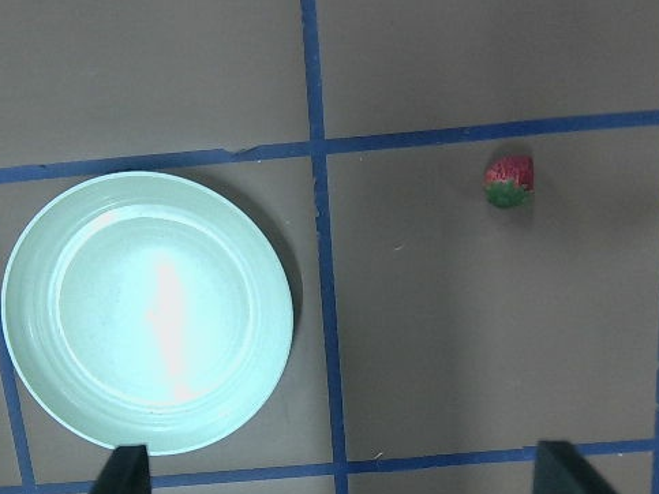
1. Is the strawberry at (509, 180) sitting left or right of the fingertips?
right
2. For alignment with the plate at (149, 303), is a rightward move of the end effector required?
no
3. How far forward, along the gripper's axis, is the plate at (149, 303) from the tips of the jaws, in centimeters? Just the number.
28.8
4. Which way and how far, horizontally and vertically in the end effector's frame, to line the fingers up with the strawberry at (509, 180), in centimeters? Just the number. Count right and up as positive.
[11.9, 6.3]
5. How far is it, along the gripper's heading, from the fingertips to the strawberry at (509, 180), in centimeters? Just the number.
26.9
